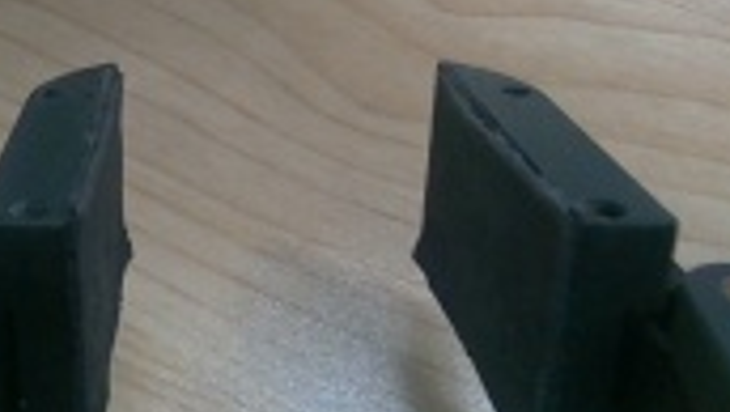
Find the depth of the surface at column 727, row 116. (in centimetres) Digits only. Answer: 14.9
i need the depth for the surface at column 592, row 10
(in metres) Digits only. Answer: 0.159
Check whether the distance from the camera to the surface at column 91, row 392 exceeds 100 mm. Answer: No
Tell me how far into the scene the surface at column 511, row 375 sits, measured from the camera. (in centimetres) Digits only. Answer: 8.7
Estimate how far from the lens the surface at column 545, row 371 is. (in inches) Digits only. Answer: 3.2
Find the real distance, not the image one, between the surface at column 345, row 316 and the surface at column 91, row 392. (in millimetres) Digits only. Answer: 55
